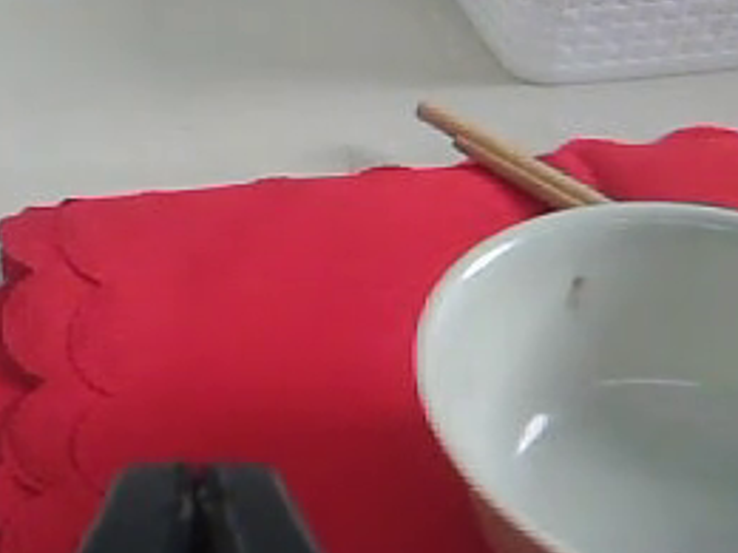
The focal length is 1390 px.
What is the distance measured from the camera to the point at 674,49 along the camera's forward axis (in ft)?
1.690

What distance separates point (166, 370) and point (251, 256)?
5.2 cm

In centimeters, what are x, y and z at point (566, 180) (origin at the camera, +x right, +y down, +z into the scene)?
(6.0, -3.0, 44.1)

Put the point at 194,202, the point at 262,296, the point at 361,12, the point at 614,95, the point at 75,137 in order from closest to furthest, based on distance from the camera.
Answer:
the point at 262,296 < the point at 194,202 < the point at 75,137 < the point at 614,95 < the point at 361,12

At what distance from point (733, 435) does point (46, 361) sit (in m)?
0.177

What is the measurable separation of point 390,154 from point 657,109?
3.91 inches

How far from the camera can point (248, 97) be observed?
497 millimetres

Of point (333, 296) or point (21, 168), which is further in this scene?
point (21, 168)

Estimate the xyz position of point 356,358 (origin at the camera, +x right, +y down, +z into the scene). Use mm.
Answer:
(-4, 22, 384)

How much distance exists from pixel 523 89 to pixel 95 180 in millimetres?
160

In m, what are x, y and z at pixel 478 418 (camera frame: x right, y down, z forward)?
(0.026, 0.034, 0.346)

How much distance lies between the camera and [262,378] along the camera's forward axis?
37.4cm

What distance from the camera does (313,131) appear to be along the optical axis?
1.579 feet

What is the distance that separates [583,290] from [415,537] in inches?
2.98

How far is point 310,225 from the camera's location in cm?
42.4

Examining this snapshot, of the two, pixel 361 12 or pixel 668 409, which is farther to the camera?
pixel 361 12

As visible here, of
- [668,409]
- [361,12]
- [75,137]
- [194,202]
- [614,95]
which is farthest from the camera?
[361,12]

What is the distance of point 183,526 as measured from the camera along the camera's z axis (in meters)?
0.102

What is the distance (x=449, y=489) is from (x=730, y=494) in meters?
0.068

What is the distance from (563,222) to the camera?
35.4cm

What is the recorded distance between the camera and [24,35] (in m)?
0.523

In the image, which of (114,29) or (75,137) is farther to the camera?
(114,29)

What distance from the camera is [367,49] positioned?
0.528 m
